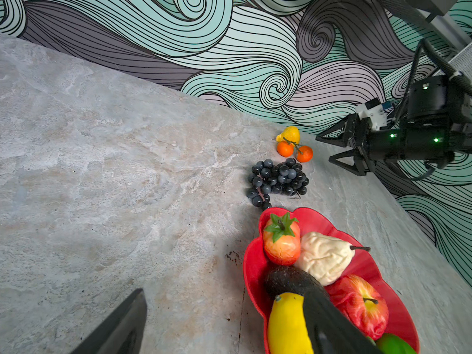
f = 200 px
Is there more horizontal room between the small red fruit at [353, 295] and the right edge of the photo than between it and the left edge? no
If the gripper moved a little to the left in this view, would it get closer to the lemon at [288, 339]? no
